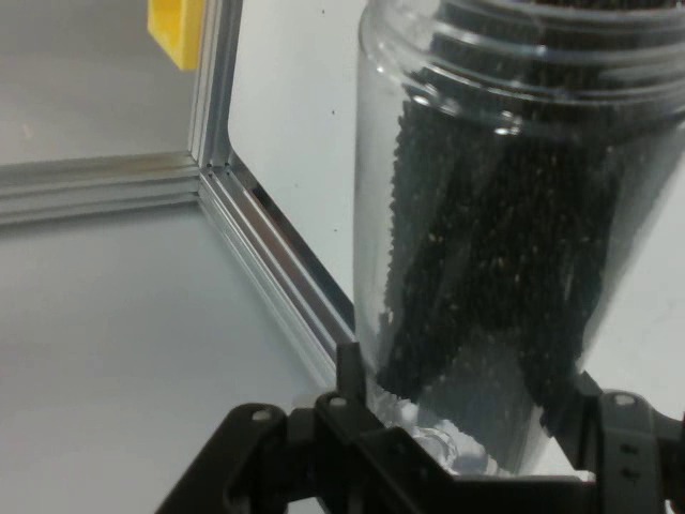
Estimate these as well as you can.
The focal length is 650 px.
Measured from the camera, the closer of point (x=13, y=381) and point (x=173, y=176) is point (x=13, y=381).
The camera is separated from point (x=121, y=160) by 98 centimetres.
Along the camera's viewing axis, point (x=107, y=235) is 93 centimetres out.
